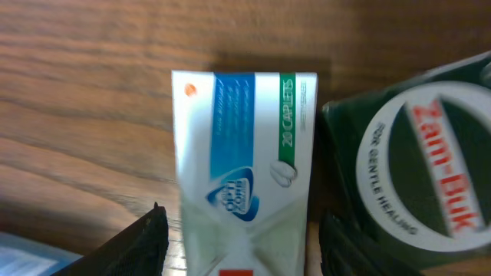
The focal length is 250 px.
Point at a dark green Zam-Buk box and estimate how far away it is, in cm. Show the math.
Position in the image: (410, 131)
Edge pixels: (403, 82), (459, 259)
Size in the image = √((459 - 403)² + (259 - 82)²) = 186 px
True size ≈ 6.1 cm
Depth = focal length × true size / size in the image = 250 × 6.1 / 186 = 8.2 cm
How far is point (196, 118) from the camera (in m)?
0.086
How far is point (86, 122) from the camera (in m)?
0.124
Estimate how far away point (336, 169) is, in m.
0.093
